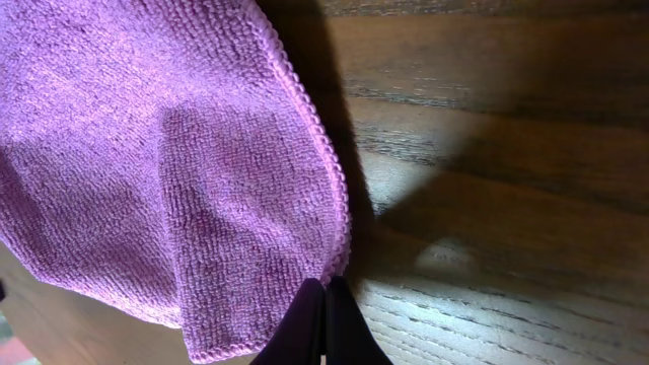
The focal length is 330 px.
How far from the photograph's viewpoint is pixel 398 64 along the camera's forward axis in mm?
73

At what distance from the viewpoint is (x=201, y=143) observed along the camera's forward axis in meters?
0.108

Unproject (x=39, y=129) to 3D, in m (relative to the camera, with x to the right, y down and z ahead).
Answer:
(-0.118, -0.022, 0.136)

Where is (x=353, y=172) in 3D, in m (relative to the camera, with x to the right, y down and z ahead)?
(0.009, -0.002, 0.089)

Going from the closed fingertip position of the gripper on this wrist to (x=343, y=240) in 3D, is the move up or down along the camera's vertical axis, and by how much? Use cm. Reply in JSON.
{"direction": "up", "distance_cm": 1.8}

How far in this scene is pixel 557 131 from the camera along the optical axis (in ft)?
0.200

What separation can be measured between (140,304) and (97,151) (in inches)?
2.59

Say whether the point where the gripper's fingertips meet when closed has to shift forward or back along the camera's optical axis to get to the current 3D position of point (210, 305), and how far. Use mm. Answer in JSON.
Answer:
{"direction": "forward", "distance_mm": 23}

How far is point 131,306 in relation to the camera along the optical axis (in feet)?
0.459

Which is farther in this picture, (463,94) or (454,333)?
(454,333)

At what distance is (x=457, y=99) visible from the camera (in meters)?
0.069

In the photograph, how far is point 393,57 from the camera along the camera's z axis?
73 millimetres

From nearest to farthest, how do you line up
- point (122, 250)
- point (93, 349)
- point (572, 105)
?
1. point (572, 105)
2. point (122, 250)
3. point (93, 349)

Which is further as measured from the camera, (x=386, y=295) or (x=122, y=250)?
(x=122, y=250)

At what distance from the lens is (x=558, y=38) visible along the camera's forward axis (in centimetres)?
5.6

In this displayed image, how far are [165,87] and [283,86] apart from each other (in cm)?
4.5

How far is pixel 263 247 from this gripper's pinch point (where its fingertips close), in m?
0.028

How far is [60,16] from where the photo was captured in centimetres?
10.8

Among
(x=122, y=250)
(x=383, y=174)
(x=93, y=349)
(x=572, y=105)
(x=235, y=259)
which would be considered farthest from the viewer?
(x=93, y=349)

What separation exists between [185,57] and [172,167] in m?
0.039

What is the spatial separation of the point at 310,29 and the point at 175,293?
0.113 m

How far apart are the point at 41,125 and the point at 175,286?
3.44 inches

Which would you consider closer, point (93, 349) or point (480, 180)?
point (480, 180)

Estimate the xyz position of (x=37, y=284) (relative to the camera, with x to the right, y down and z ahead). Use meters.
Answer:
(-0.333, 0.121, 0.381)

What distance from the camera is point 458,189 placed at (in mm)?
75

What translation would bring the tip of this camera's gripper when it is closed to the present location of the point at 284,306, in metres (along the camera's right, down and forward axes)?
(-0.012, 0.007, 0.015)
